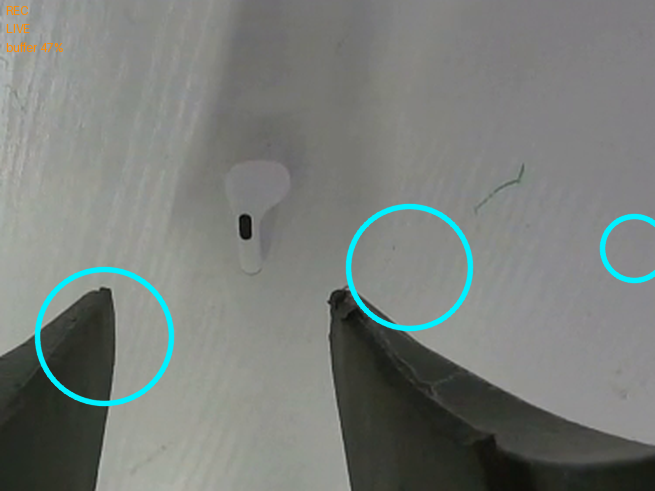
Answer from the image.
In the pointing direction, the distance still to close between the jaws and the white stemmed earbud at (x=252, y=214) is 33 mm.
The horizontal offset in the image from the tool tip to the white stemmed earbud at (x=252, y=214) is 8 mm to the right.
